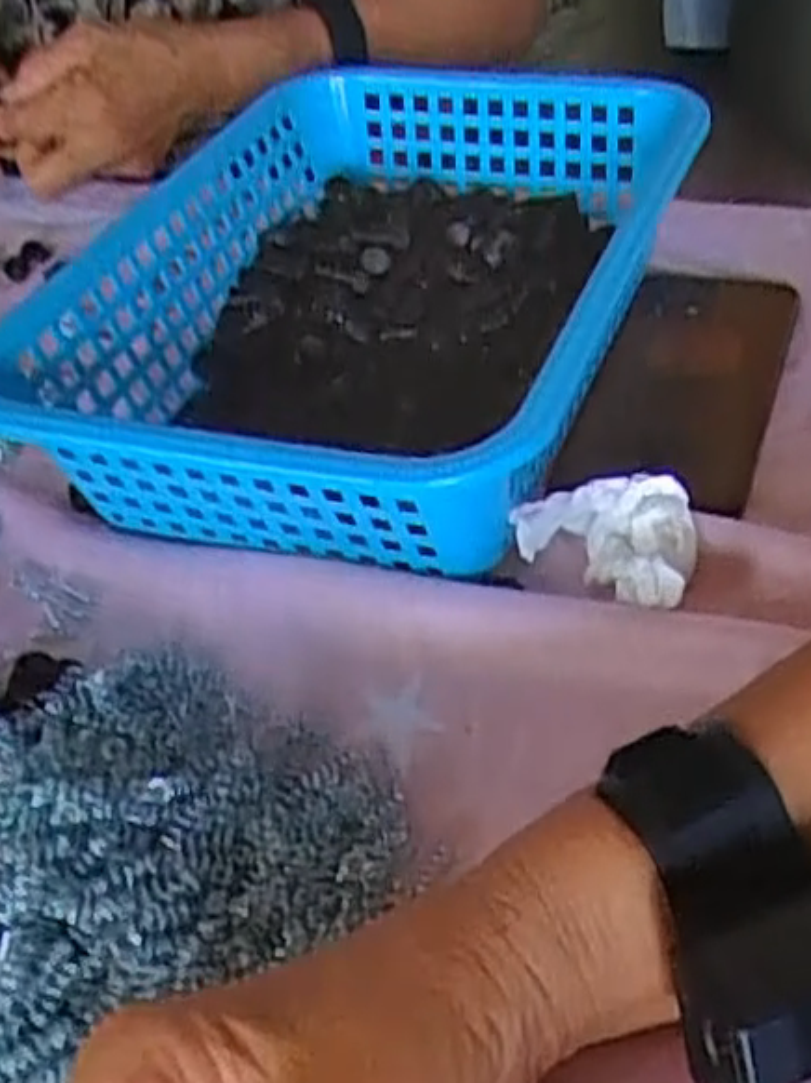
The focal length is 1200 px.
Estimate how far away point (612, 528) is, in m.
0.41
